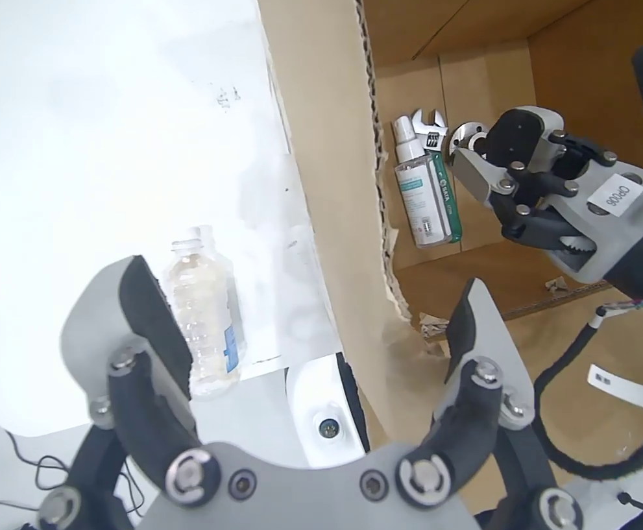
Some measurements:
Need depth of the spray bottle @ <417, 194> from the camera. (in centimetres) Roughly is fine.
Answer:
34 centimetres
